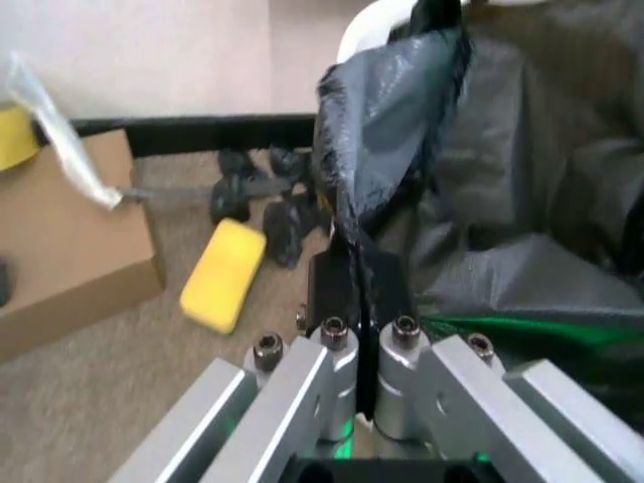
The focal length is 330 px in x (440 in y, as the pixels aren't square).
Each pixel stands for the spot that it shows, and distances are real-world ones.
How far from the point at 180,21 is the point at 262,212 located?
21.4 cm

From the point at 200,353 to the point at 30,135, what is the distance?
290mm

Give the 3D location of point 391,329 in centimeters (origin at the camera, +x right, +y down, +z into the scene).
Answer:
(2.1, 1.9, 9.6)

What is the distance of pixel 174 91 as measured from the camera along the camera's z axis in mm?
467

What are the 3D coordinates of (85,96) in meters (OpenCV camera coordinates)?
(-0.323, -0.149, 0.439)

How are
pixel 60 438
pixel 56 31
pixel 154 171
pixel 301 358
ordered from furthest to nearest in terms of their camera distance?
pixel 154 171, pixel 56 31, pixel 60 438, pixel 301 358

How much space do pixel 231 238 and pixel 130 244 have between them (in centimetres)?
11.5

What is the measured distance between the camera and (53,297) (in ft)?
1.072

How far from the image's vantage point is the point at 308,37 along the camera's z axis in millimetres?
469

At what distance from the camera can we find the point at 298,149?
568 mm

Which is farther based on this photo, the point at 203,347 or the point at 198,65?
the point at 198,65

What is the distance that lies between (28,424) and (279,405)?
391 mm

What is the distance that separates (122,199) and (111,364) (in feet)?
0.476

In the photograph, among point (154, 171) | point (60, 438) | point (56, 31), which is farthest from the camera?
point (154, 171)

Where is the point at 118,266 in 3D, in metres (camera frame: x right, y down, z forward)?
(-0.222, 0.020, 0.352)

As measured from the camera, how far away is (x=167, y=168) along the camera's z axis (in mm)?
506

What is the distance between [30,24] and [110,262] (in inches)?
9.28

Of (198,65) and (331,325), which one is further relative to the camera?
(198,65)

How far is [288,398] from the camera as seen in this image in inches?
2.74

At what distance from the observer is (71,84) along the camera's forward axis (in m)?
0.427

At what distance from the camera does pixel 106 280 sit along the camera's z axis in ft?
1.143

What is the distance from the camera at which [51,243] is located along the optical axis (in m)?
0.351

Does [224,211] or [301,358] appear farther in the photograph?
[224,211]
